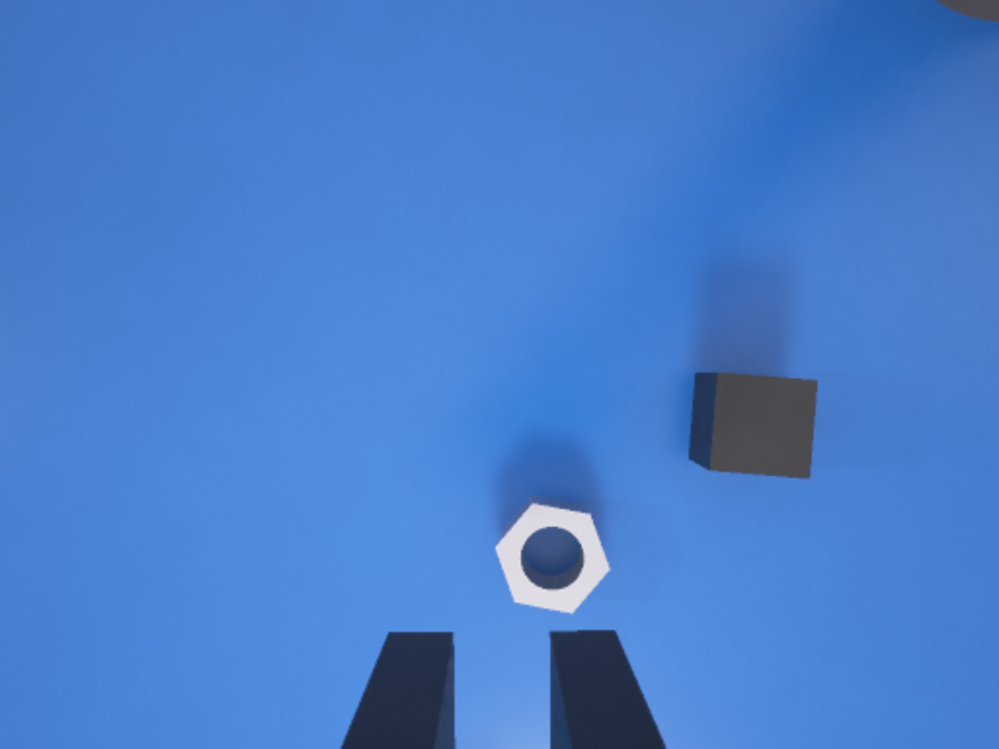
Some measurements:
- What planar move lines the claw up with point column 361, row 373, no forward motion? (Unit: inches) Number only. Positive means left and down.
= [2.3, -2.1]
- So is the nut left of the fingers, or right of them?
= right
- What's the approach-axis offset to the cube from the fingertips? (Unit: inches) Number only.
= 5.1
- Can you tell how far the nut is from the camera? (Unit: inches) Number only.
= 11.1
